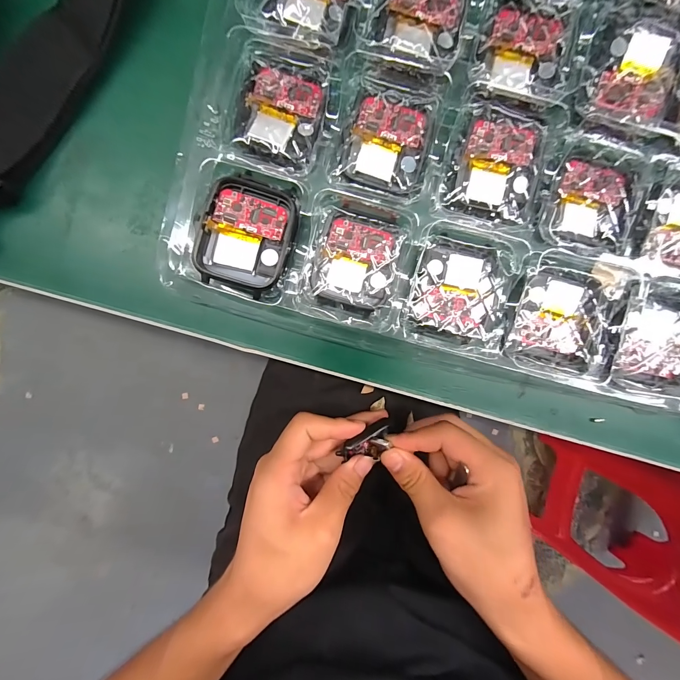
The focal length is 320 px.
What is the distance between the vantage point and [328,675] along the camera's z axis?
9.22 inches

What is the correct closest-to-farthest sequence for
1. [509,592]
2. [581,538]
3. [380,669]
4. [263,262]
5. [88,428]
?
1. [263,262]
2. [509,592]
3. [380,669]
4. [88,428]
5. [581,538]

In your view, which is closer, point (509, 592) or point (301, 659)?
point (509, 592)

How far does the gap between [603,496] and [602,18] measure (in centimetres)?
117.7

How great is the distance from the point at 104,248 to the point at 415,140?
0.524ft

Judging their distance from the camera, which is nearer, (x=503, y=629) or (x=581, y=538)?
(x=503, y=629)

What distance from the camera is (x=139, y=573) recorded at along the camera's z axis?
2.650ft

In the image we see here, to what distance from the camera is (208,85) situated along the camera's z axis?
0.14m

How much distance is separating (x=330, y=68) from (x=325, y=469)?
0.785ft

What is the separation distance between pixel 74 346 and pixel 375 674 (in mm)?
978

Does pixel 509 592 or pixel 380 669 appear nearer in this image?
pixel 509 592

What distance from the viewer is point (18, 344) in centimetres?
79.7

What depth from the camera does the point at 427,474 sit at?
0.22 meters

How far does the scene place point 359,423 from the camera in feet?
0.74

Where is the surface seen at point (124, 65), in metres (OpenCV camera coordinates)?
(-0.101, -0.129, 0.149)

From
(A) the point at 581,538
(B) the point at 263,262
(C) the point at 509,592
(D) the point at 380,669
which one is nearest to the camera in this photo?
(B) the point at 263,262

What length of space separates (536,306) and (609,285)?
33 mm

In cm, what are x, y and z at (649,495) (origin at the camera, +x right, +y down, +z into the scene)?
(61.4, 30.9, 63.2)

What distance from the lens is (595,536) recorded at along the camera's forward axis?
92.1cm

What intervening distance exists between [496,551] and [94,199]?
29.1 centimetres

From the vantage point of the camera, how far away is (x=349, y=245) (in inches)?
5.89

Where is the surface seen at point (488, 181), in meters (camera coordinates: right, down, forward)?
(0.070, -0.075, 0.150)

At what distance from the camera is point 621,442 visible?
6.57 inches
